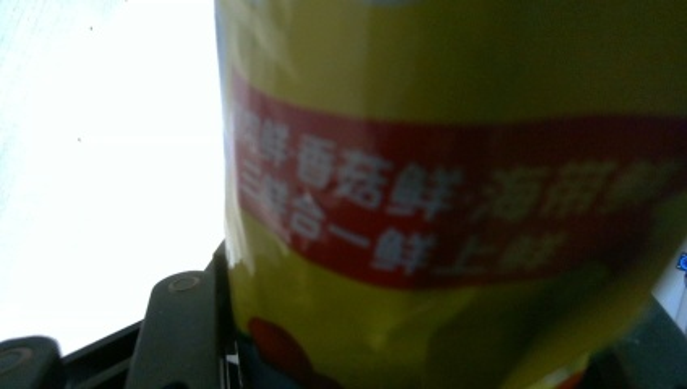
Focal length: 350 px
camera distance difference the point at (117, 226) vs the point at (89, 120) (cm) = 5.1
camera distance difference the point at (177, 213) vs the point at (41, 149) (cm) = 14.7
camera distance difference the point at (206, 122) vs the point at (101, 140) (cm) = 11.4
the point at (183, 179) camera distance (cm) = 30.5
